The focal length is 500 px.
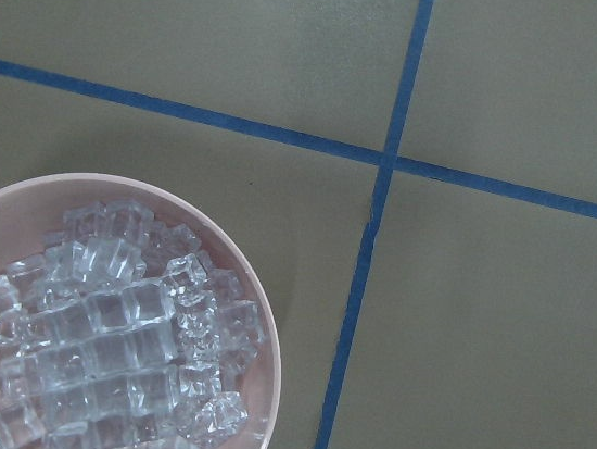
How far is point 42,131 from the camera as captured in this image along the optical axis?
350mm

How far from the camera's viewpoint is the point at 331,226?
1.152 ft

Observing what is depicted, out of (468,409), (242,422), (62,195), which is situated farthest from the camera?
(468,409)

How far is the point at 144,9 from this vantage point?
1.159 feet

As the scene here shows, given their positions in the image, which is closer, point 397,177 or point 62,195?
point 62,195

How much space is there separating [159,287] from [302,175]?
12.6 centimetres

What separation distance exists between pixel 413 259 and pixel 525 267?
0.262 feet

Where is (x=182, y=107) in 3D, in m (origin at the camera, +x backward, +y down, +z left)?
(-0.351, -0.082, 0.081)

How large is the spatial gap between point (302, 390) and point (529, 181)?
8.54 inches

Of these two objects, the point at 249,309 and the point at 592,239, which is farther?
the point at 592,239

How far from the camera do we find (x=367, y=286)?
1.150 feet

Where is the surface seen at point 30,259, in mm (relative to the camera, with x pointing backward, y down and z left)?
(-309, 21, 165)

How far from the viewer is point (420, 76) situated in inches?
13.98

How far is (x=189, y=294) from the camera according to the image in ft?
0.964

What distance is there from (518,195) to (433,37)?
0.126m

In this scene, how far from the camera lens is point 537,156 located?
35.5 centimetres

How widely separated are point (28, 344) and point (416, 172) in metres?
0.272

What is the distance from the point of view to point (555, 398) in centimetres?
35.1

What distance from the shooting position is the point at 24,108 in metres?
0.350

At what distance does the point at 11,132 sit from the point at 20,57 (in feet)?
0.174

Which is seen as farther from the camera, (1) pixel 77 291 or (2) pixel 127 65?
(2) pixel 127 65

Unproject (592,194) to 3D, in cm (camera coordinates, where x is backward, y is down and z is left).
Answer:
(-35.5, -2.2, -20.8)

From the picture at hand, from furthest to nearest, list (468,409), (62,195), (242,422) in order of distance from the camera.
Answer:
(468,409) → (242,422) → (62,195)
